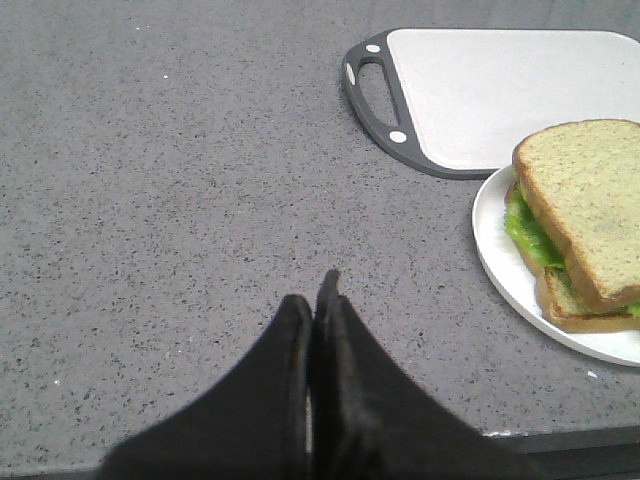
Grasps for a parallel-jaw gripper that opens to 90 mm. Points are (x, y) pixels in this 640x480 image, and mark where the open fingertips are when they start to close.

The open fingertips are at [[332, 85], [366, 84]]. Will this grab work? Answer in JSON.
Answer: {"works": true}

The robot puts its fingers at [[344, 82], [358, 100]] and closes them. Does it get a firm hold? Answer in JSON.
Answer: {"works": false, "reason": "too_narrow"}

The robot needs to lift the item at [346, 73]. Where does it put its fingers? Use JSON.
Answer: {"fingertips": [[331, 89], [370, 88]]}

